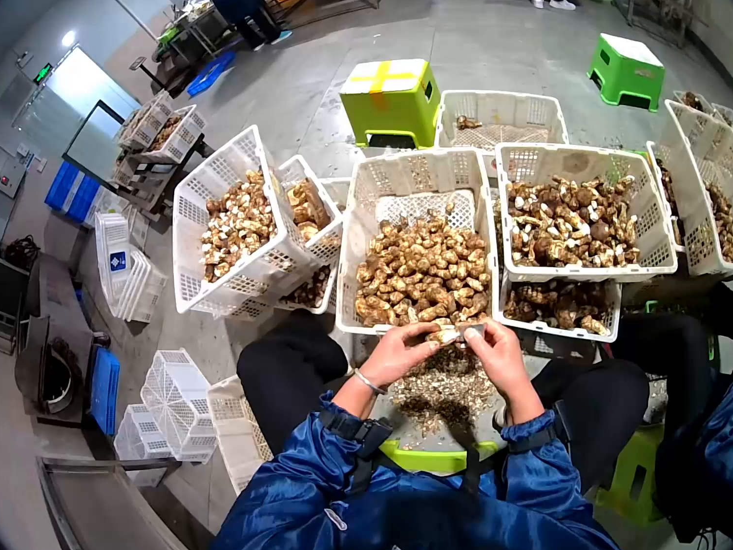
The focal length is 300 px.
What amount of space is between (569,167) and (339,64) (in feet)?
6.13

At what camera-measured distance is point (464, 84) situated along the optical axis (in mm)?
1293

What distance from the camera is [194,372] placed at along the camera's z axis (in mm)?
1178

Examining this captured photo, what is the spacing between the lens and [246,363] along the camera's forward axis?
19.44 inches

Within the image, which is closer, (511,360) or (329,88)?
(511,360)

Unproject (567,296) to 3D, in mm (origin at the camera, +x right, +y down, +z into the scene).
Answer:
(542, 60, 675)

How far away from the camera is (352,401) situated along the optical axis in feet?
1.32

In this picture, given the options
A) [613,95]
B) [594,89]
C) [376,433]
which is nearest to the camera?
[376,433]

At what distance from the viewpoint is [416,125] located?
1.06 m

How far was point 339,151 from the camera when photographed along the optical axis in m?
1.36

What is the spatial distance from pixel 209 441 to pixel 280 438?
3.032ft

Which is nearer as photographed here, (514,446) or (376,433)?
(514,446)

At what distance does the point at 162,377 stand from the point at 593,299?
1.67 m

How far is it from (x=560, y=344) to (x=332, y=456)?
76.1cm

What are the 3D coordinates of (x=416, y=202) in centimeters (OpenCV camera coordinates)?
(15.5, -22.6, 90.2)

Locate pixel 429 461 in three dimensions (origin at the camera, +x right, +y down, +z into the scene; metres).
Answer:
(0.171, 0.509, 0.688)

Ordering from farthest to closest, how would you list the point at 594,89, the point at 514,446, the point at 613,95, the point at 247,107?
the point at 247,107 → the point at 594,89 → the point at 613,95 → the point at 514,446

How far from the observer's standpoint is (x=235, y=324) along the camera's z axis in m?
1.19

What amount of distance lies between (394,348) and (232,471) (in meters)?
0.88

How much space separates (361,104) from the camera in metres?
1.07

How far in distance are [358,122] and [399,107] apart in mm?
214

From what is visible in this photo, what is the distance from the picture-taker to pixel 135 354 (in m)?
1.49
